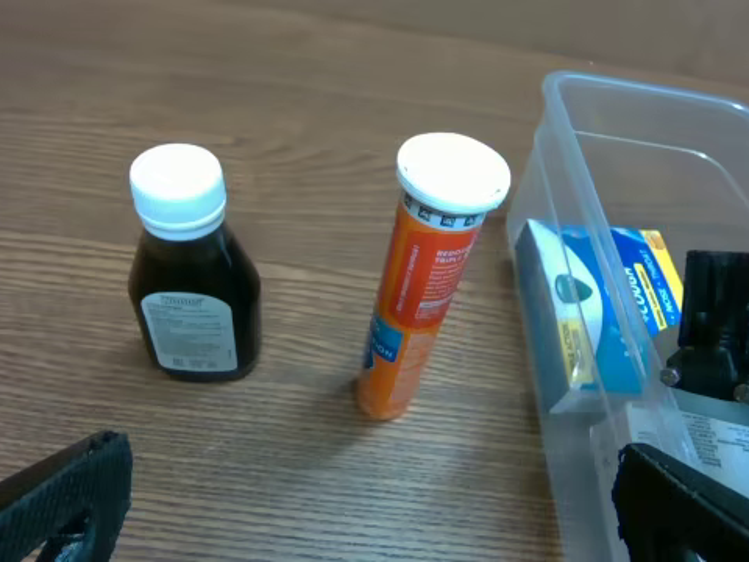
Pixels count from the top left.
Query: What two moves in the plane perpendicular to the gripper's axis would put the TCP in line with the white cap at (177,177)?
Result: Aligning the claw with the white cap at (177,177) in the gripper's frame takes 6.3 cm to the left and 3.0 cm up.
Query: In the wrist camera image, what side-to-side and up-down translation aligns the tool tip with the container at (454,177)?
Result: Adjust 2.4 cm to the right and 3.6 cm up.
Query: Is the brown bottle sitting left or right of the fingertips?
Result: Left, judging by the image.
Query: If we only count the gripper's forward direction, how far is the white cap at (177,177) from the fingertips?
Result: Roughly 9.3 cm.
